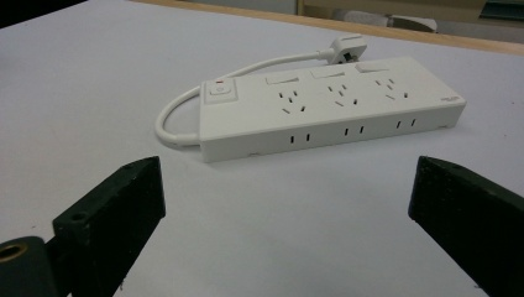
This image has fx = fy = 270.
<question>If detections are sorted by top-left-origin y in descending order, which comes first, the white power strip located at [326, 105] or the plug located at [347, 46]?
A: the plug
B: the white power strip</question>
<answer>B</answer>
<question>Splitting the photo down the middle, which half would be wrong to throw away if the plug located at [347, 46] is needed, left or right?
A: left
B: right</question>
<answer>B</answer>
